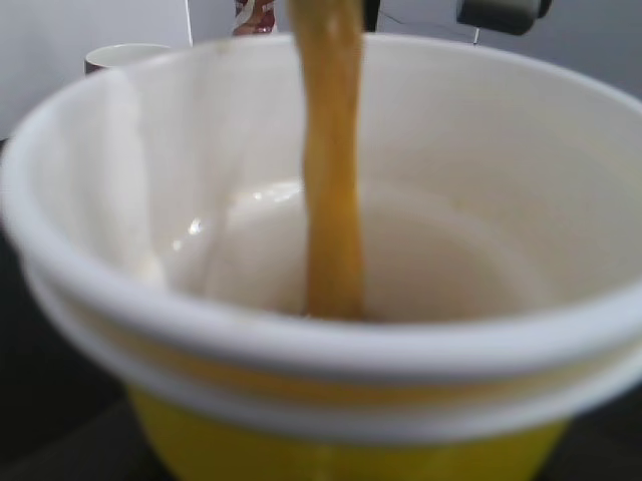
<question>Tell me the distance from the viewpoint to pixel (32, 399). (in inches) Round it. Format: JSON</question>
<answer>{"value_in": 8}</answer>
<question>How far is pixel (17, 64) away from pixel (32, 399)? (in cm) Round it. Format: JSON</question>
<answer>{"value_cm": 40}</answer>
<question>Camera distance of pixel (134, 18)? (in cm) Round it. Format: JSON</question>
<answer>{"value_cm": 61}</answer>
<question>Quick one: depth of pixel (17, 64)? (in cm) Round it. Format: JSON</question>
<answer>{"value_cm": 49}</answer>
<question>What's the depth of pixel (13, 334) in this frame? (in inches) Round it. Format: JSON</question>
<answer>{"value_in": 10}</answer>
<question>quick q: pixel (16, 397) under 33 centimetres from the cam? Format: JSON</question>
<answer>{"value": true}</answer>
